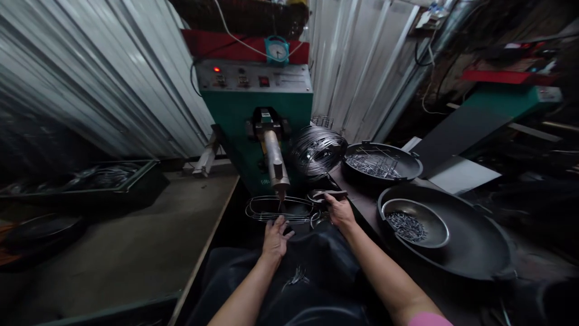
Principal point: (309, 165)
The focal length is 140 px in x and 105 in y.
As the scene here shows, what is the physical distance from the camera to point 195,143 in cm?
118.1

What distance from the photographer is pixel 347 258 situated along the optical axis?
1.336 ft

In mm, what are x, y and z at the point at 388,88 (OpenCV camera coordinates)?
(689, -890, 1248)

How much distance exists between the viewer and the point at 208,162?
0.444 m

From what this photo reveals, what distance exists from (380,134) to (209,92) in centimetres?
170.3

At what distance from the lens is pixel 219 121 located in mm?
501

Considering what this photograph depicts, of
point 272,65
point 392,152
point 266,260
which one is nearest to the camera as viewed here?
point 266,260

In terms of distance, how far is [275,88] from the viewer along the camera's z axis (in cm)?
47.7

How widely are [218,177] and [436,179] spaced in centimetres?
226.2

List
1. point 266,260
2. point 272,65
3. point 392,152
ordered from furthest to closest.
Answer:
1. point 392,152
2. point 272,65
3. point 266,260

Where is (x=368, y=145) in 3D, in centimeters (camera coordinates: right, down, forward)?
(34.6, -15.4, 84.3)

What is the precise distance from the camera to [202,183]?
1.347m

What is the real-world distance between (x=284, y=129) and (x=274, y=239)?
46.1cm

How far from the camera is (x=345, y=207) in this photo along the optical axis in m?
0.373

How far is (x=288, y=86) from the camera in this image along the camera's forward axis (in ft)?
1.600

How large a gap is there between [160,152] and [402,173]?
1.794 m

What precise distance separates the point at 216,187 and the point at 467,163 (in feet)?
7.700

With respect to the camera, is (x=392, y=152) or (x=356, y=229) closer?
(x=356, y=229)

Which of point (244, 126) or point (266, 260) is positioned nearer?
point (266, 260)

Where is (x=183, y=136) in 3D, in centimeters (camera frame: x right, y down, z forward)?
(-98.0, -30.2, 111.2)

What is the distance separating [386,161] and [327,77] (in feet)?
2.891

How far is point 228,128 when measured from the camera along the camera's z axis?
525mm
